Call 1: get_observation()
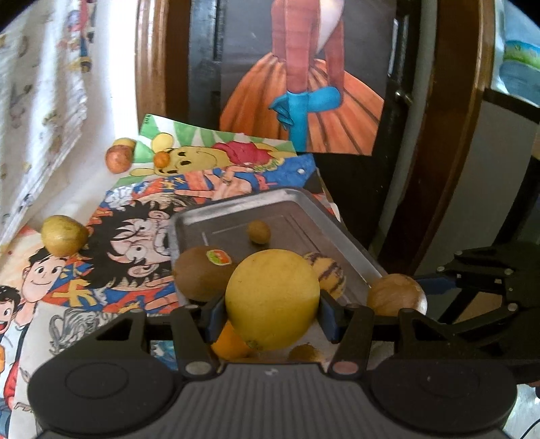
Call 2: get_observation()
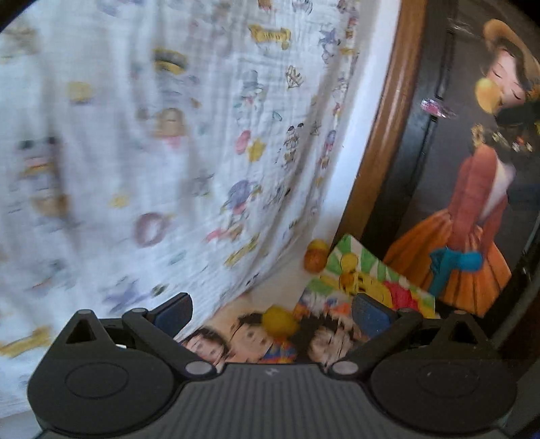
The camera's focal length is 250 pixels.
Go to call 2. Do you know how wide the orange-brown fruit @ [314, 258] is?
about 64 mm

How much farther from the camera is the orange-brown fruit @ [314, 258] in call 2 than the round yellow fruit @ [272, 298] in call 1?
539 mm

